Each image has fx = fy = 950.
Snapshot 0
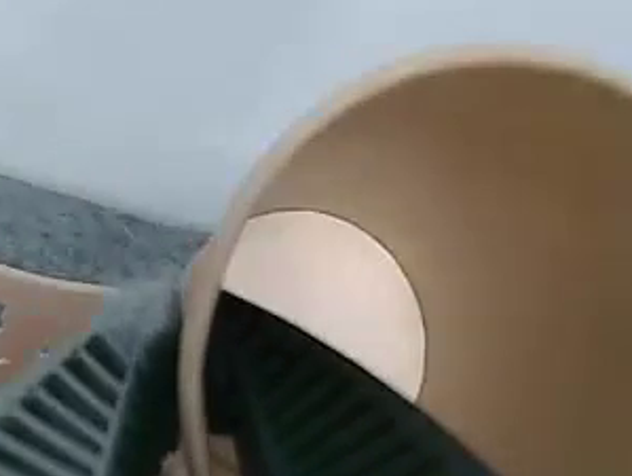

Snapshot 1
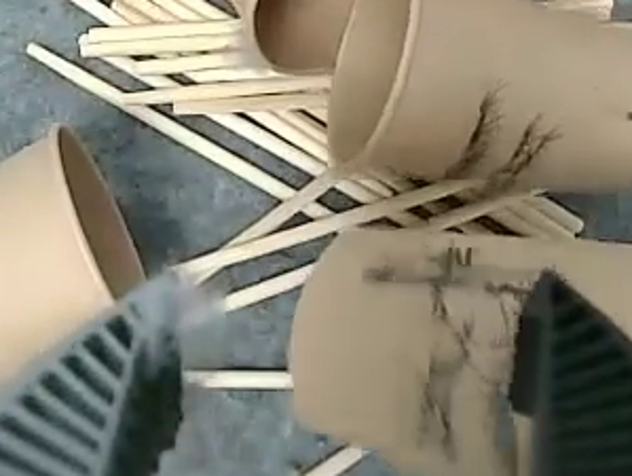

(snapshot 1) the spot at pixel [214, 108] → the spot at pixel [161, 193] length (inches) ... 1.4
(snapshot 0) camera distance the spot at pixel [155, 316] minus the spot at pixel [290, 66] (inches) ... -11.4
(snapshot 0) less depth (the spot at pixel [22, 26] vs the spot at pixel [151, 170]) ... spot at pixel [22, 26]
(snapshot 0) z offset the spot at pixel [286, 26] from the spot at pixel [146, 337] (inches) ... 10.8
